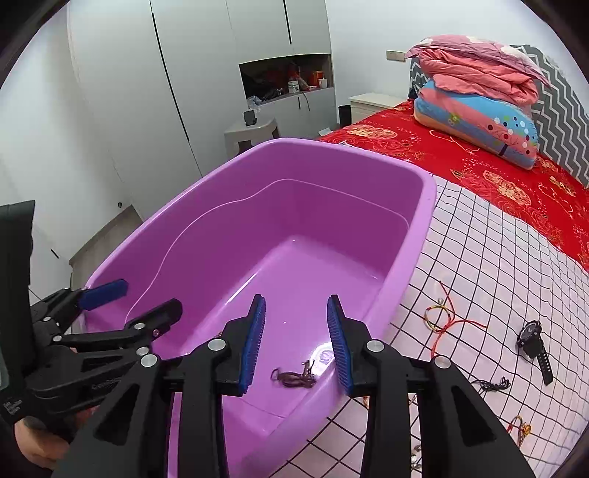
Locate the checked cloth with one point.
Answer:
(497, 258)

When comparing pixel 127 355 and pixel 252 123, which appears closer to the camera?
pixel 127 355

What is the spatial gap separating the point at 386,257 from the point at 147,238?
1.030 feet

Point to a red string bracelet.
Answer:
(447,318)

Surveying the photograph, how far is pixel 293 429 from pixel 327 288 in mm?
268

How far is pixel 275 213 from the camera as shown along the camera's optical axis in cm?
37.3

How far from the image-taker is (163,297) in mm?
256

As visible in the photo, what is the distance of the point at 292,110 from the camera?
65.80 inches

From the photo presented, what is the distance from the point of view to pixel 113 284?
165 millimetres

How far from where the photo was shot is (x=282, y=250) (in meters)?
0.407

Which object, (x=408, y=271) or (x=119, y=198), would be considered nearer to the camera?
(x=408, y=271)

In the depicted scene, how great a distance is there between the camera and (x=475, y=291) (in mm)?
300

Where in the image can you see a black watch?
[533,344]

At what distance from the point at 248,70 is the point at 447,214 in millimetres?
1941

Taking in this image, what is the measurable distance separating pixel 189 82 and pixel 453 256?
155.8 centimetres

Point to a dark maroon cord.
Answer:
(294,377)

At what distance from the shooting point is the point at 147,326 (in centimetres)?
11.6

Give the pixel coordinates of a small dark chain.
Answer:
[491,385]

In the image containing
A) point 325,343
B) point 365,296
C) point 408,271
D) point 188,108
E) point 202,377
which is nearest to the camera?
point 202,377

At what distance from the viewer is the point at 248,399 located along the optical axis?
0.247 metres

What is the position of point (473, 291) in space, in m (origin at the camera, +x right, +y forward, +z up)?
(0.307, 0.300, -0.071)

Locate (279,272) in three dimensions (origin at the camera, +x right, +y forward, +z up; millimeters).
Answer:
(-28, 377, -36)
